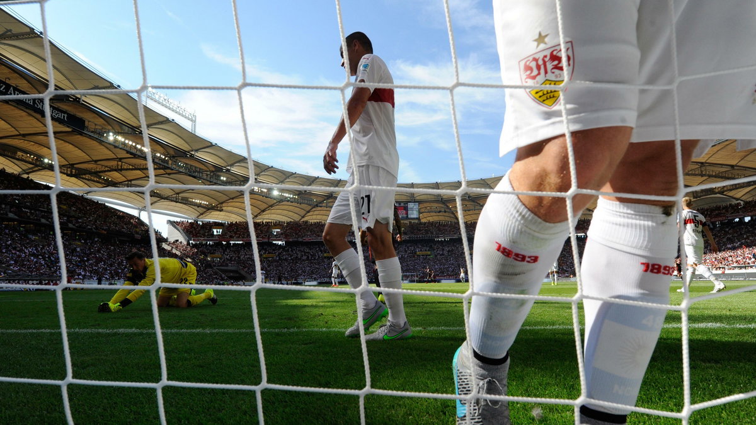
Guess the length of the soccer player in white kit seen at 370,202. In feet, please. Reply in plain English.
Physically, the soccer player in white kit seen at 370,202 is about 5.5 ft in length.
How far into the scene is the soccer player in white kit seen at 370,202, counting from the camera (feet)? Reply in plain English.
The camera is separated from the soccer player in white kit seen at 370,202 by 9.1 ft.
